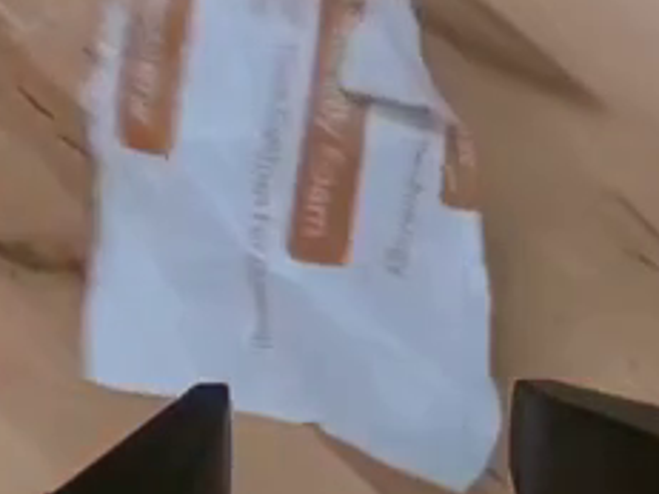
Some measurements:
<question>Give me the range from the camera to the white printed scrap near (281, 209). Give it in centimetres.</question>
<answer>15.1</answer>
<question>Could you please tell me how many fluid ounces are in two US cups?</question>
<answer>There are 16 US fluid ounces in two US cups.</answer>
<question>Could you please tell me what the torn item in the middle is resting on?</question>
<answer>A brown surface</answer>
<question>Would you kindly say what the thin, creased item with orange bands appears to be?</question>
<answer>It appears to be a torn piece of white printed paper or packaging.</answer>
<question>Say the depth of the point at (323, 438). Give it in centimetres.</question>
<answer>17.6</answer>
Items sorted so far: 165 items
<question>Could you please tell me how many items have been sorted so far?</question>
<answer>165 items</answer>
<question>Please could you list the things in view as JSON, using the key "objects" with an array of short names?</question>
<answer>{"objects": ["torn white printed scrap", "brown surface", "dark gripper fingers"]}</answer>
